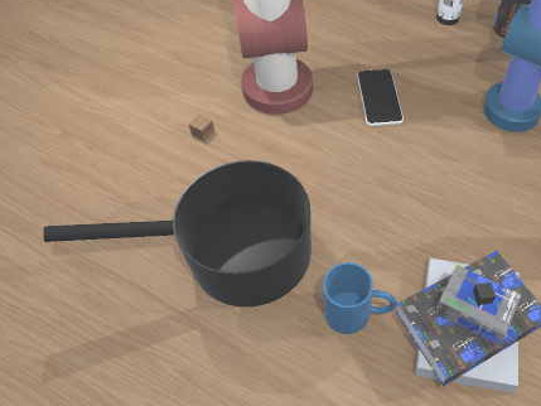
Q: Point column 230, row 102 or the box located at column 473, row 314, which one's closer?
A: Checking the box located at column 473, row 314 against point column 230, row 102, the one with less depth is the box located at column 473, row 314.
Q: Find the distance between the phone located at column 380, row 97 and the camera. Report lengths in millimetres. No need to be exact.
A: The phone located at column 380, row 97 is at a depth of 1096 mm.
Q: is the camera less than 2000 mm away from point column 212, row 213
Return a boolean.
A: true
